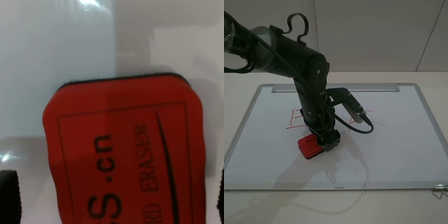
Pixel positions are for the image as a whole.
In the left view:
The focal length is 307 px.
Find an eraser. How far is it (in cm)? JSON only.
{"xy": [122, 153], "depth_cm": 11.1}
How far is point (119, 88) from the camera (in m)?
0.108
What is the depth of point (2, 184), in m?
0.100
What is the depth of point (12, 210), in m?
0.107
